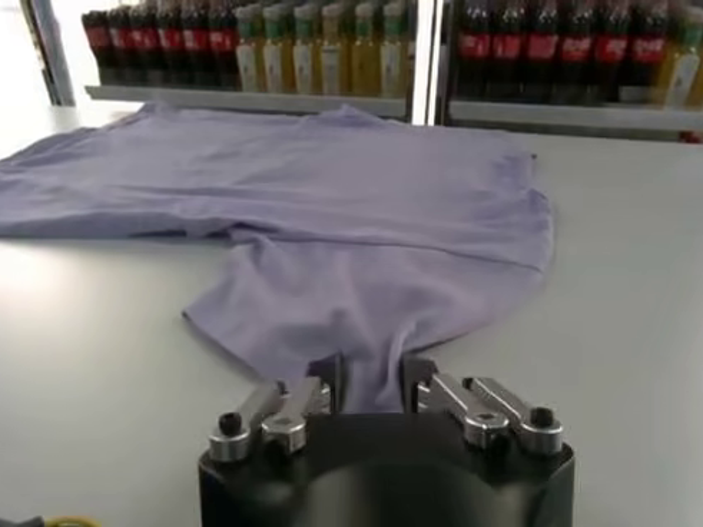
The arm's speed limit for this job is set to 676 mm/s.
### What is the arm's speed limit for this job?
The arm's speed limit is 676 mm/s.

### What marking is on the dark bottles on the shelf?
Red labels with white lettering

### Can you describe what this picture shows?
A robot gripper is holding or touching the edge of a purple garment spread on a white table, with shelves of bottled drinks behind it.

### closer to camera: the T-shirt at column 327, row 201 or pixel column 162, row 116?
the T-shirt at column 327, row 201

